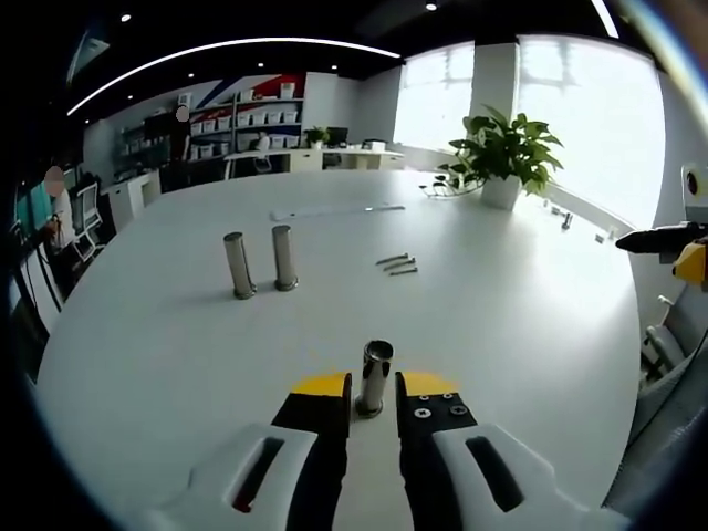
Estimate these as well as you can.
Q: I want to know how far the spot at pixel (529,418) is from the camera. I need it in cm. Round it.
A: 12 centimeters
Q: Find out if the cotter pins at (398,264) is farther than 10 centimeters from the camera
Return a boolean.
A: true
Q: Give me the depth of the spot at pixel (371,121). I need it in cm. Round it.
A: 451 centimeters
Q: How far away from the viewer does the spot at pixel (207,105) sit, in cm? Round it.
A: 327 centimeters
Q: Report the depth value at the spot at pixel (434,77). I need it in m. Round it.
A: 2.70 meters
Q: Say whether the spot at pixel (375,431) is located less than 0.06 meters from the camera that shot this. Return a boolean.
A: false
